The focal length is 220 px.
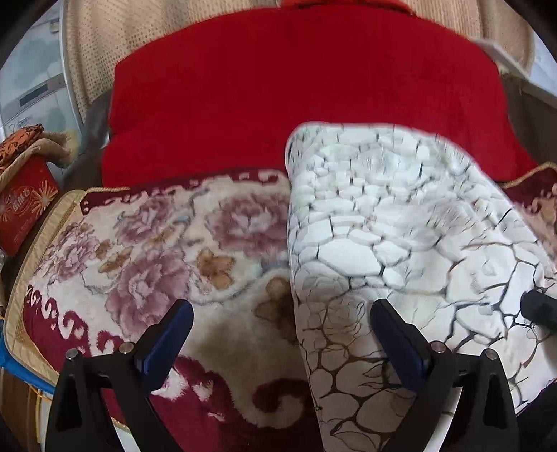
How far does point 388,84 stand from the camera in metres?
0.396

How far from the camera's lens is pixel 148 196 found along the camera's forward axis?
0.413 meters

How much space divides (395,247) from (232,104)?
48.9 centimetres

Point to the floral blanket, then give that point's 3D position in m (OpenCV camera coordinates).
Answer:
[156,250], at (-0.178, 0.034, 0.281)

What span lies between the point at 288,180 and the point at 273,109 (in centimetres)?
19.9

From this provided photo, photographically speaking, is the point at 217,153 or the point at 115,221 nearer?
the point at 115,221

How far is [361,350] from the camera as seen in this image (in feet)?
0.297

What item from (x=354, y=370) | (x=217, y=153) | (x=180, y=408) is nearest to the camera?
(x=354, y=370)

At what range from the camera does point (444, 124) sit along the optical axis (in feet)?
1.239

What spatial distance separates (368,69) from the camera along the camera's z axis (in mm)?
400

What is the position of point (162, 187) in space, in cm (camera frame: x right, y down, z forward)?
(-25.8, -8.7, 43.4)

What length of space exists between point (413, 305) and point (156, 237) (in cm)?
33.6

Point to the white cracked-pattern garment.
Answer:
[388,236]

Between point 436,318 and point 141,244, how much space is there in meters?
0.370

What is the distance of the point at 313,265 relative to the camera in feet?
0.465

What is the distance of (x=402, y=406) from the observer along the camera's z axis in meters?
0.059

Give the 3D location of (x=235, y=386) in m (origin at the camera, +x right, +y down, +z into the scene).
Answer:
(-0.036, 0.130, 0.141)

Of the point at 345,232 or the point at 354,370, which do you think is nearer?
the point at 354,370

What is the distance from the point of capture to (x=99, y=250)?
0.298 metres

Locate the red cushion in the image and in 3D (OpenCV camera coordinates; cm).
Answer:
[299,93], at (4.7, -30.8, 43.7)
